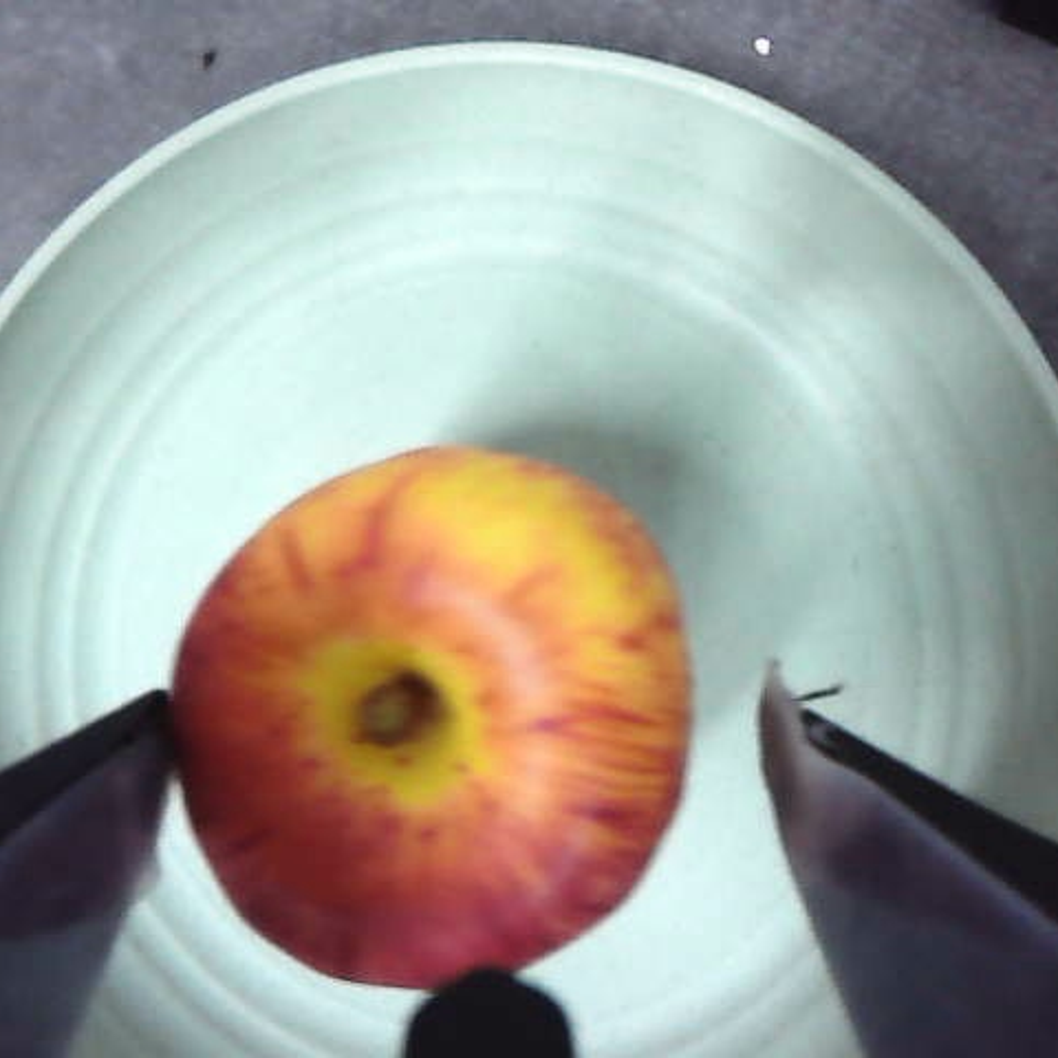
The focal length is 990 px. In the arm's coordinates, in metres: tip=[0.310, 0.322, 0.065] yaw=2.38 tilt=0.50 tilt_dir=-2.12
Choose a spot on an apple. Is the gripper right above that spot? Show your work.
Apple: at (435, 673)
Where the gripper would land: (472, 717)
Offset right in the picture ≈ -0.001 m
Offset up in the picture ≈ 0.007 m
Picture right, in the arm's axes = (cos(yaw), sin(yaw)) = (cos(2.38), sin(2.38)) = (-0.724, 0.690)
Picture up, in the arm's axes = (-sin(yaw), cos(yaw)) = (-0.690, -0.724)
Move = offset right · picture right + offset up · picture up = -0.001 · (-0.724, 0.690) + 0.007 · (-0.690, -0.724) = (-0.004, -0.006) m
New position = tip + move = (0.310, 0.322) + (-0.004, -0.006) = (0.306, 0.316) m
Length of the move = √((-0.004)² + (-0.006)²) = 0.007 m
Lined up (within 0.02 m)? 0.007 < 0.02, so yes
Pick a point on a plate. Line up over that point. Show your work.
Plate: at (596, 263)
Where the gripper would land: (472, 717)
Offset right in the picture ≈ 0.017 m
Offset up in the picture ≈ 0.079 m
Picture right, in the arm's axes = (cos(yaw), sin(yaw)) = (cos(2.38), sin(2.38)) = (-0.724, 0.690)
Picture up, in the arm's axes = (-sin(yaw), cos(yaw)) = (-0.690, -0.724)
Move = offset right · picture right + offset up · picture up = 0.017 · (-0.724, 0.690) + 0.079 · (-0.690, -0.724) = (-0.067, -0.045) m
New position = tip + move = (0.310, 0.322) + (-0.067, -0.045) = (0.243, 0.277) m
Length of the move = √((-0.067)² + (-0.045)²) = 0.081 m
Lined up before moving (within 0.02 m)? 0.081 ≥ 0.02, so no
